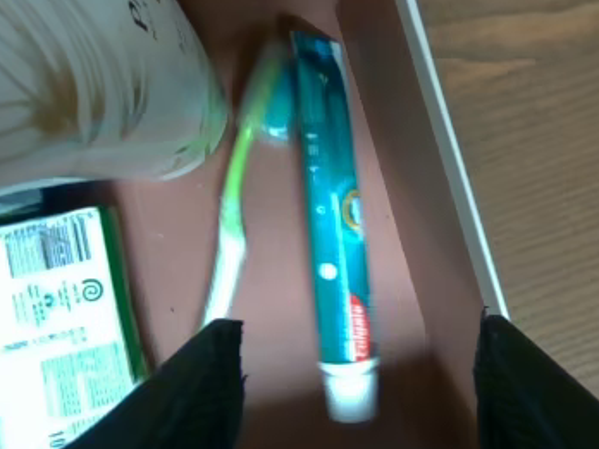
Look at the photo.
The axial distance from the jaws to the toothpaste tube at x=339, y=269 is 9 cm.
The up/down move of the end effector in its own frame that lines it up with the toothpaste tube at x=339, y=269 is 6 cm down.
